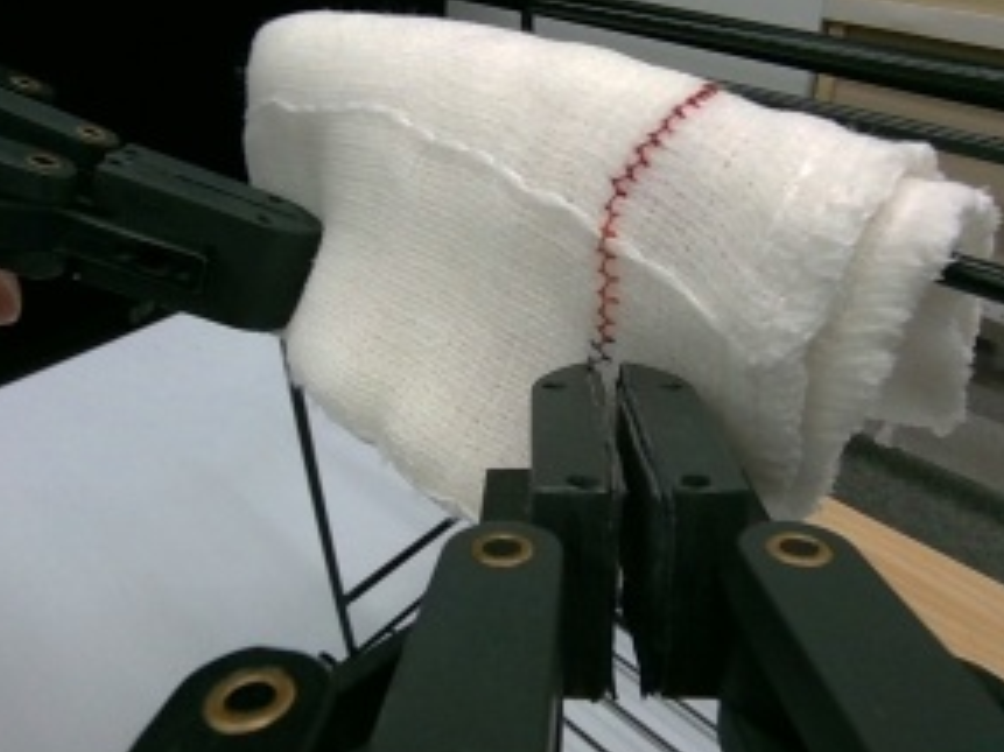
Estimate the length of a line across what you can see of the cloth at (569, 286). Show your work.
Actual size ~ 11.7 cm
Opposite edges: (322, 240), (972, 361)
Size in the image = sqrt((972 - 322)**2 + (361 - 240)**2) = 661 px
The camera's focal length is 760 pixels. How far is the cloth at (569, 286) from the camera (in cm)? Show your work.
Distance = focal length * actual size / size in the image = 760 * 11.7 / 661 = 13.5 cm
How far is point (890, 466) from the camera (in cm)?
136.2
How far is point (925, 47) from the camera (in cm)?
111.7
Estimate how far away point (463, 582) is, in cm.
6.2
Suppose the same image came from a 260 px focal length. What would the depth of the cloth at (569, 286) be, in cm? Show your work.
Distance = focal length * actual size / size in the image = 260 * 11.7 / 661 = 4.6 cm
